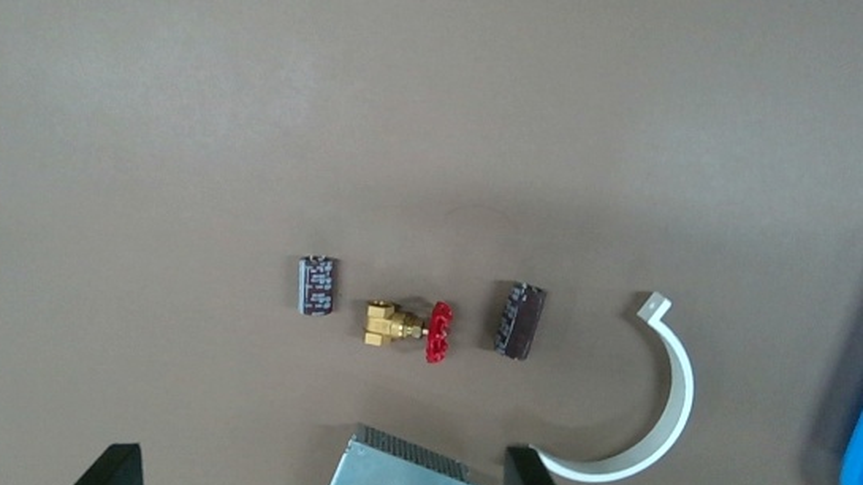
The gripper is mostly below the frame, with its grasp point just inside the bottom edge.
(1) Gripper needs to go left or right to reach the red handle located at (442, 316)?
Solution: Right
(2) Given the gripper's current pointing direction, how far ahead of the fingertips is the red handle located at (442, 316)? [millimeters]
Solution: 341 mm
